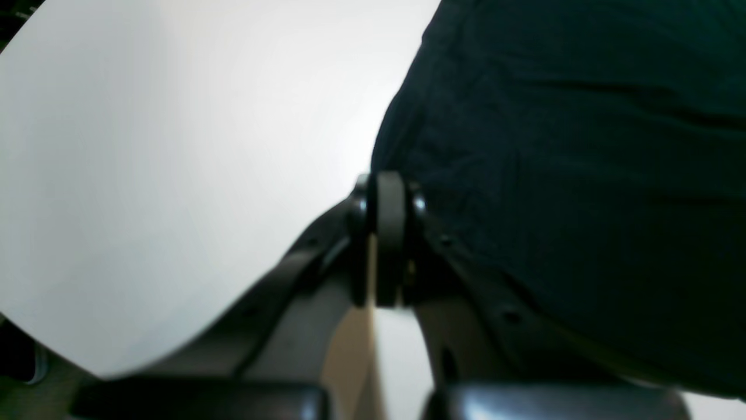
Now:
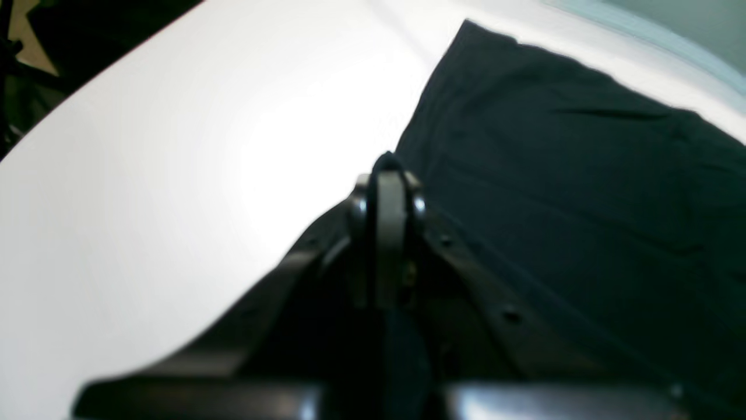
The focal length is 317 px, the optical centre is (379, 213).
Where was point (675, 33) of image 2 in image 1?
out of view
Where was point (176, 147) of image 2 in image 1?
out of view
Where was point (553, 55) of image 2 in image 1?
out of view
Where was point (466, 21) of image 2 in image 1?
out of view
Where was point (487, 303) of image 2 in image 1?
on the gripper
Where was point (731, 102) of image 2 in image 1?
out of view
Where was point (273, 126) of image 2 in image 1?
out of view
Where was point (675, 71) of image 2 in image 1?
out of view
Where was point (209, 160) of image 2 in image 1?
out of view
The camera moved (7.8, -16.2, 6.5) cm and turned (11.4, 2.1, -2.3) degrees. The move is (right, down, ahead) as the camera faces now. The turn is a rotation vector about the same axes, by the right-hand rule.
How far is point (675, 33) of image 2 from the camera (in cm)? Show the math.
Same point in image 1: out of view, so can't triangulate
Depth ≈ 41.4 cm
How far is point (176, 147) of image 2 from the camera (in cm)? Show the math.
Same point in image 1: out of view, so can't triangulate
Depth ≈ 23.1 cm
